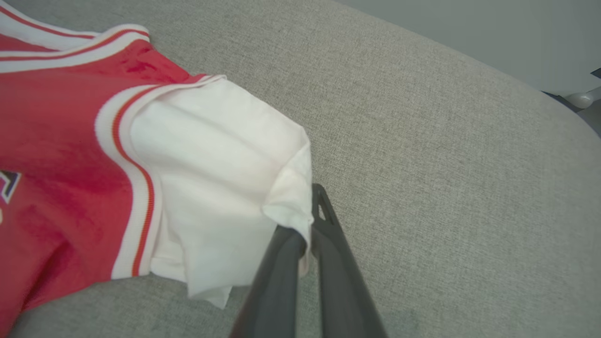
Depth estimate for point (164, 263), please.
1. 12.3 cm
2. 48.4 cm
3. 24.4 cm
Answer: 1
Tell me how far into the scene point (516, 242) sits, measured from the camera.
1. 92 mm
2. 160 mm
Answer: 2
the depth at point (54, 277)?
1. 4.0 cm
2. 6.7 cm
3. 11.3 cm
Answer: 3
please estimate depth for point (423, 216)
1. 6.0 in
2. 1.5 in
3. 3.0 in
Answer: 1
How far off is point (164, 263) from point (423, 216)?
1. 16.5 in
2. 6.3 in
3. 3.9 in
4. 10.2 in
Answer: 2
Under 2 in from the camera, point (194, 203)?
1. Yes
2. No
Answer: 2
